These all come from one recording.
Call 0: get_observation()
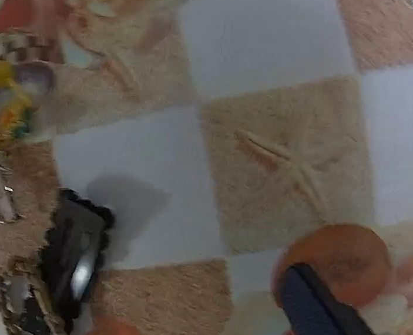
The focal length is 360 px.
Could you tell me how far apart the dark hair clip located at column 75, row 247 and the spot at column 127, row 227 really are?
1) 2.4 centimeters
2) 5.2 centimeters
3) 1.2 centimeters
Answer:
1
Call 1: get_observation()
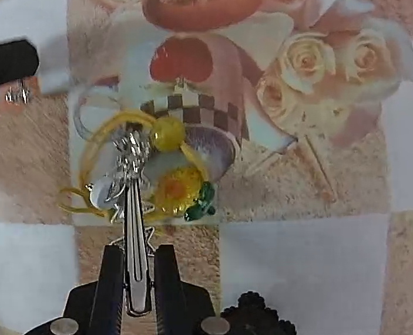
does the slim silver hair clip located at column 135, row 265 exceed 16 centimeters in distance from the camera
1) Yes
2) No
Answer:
2
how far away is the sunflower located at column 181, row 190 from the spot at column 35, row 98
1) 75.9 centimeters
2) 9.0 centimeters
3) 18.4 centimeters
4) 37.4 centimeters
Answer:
2
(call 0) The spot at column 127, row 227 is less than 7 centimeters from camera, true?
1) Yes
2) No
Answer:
2
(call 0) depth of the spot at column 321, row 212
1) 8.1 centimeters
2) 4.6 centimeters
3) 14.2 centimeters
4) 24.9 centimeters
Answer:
3
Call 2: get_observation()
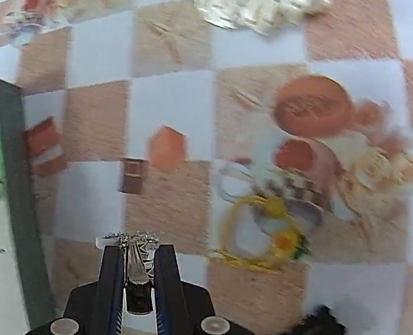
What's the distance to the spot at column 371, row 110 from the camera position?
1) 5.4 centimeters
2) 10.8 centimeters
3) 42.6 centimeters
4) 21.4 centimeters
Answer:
4
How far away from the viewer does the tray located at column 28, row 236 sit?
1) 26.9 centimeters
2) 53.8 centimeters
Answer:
1
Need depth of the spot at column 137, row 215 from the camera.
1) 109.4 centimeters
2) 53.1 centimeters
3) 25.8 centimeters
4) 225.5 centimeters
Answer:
3
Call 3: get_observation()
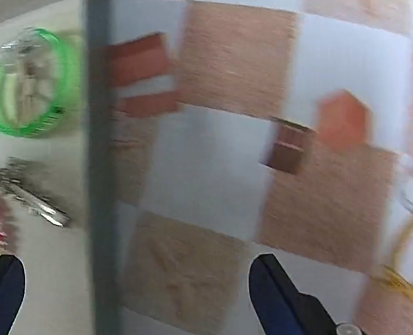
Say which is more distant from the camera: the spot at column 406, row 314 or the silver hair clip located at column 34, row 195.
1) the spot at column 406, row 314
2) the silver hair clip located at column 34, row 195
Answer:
2
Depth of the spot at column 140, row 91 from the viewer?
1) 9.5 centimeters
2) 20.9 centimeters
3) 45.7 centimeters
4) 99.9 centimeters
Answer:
2
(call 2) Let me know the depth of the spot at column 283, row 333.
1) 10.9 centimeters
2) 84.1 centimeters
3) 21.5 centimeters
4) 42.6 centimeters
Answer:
3
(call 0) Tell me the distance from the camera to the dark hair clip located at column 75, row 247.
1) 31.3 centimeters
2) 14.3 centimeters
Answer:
2
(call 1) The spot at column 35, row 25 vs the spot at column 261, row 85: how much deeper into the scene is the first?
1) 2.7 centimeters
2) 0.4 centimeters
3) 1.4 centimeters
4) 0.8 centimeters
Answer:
1
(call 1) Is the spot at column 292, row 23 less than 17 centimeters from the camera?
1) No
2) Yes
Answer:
2
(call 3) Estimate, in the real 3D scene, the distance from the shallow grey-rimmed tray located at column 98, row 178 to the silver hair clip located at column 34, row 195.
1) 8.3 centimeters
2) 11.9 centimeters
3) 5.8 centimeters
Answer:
3
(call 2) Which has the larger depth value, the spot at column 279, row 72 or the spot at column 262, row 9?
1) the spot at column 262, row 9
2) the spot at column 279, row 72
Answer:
2
